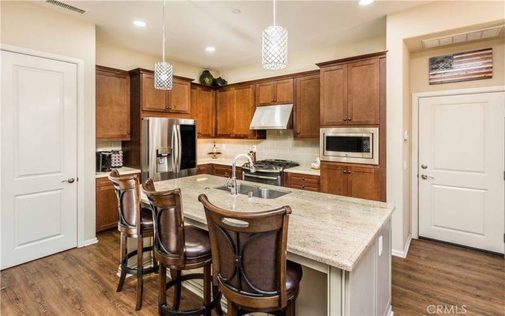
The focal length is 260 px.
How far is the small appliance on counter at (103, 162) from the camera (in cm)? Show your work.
Edges: (104, 150), (104, 172)
Physical span ≈ 32.6 cm
Span in the image = 172 - 150 = 22 px
Depth = focal length · physical span / span in the image = 260 · 32.6 / 22 = 385.3 cm
